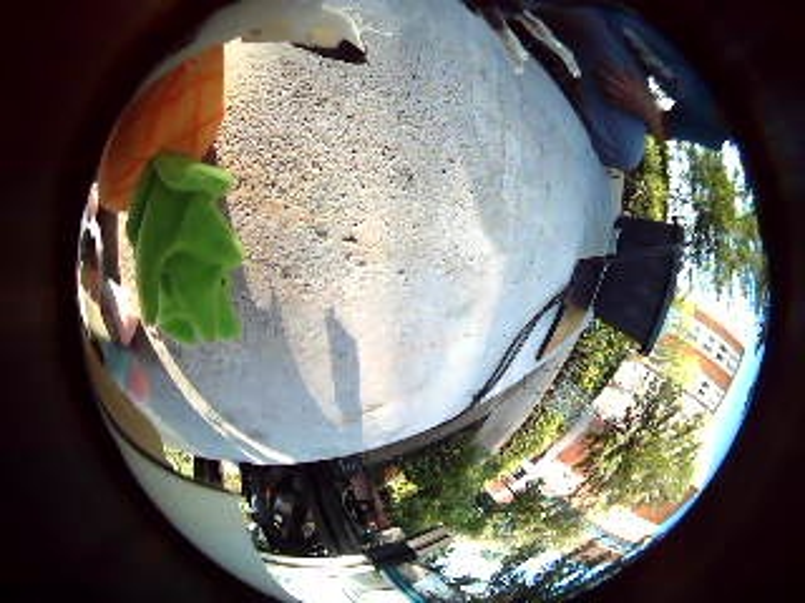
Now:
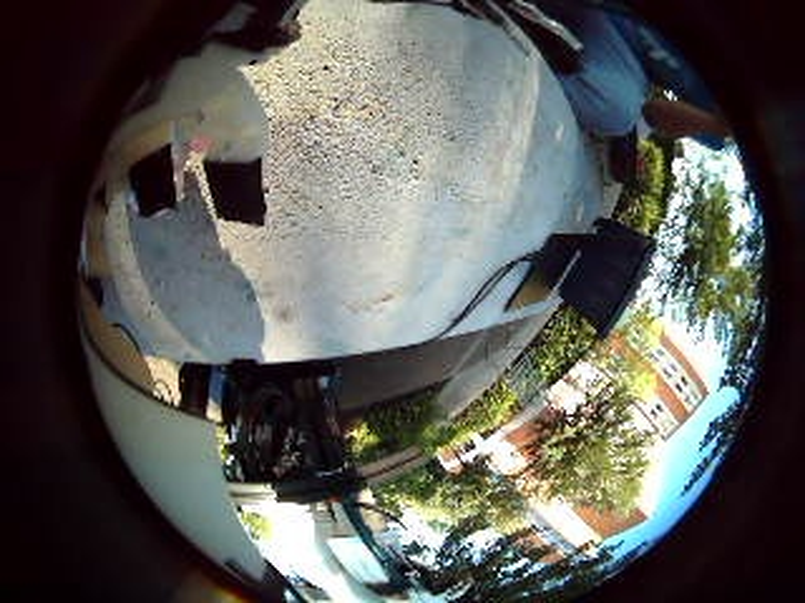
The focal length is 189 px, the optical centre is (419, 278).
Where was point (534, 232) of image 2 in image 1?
[558, 268]
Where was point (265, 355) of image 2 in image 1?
[260, 457]
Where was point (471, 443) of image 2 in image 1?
[521, 470]
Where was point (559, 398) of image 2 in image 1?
[608, 405]
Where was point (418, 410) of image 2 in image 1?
[458, 452]
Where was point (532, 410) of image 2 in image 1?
[581, 425]
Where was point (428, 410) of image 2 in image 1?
[469, 451]
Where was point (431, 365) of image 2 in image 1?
hidden
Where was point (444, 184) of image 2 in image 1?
[414, 257]
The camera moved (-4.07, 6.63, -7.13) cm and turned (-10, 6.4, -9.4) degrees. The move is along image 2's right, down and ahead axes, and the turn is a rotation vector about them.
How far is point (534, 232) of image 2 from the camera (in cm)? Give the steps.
Same point in image 1: (558, 268)
Lens distortion: too large to triangulate
Depth ≈ 35.3 cm
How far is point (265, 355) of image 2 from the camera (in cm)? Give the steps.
Same point in image 1: (260, 457)
Lens distortion: too large to triangulate
Depth ≈ 20.2 cm
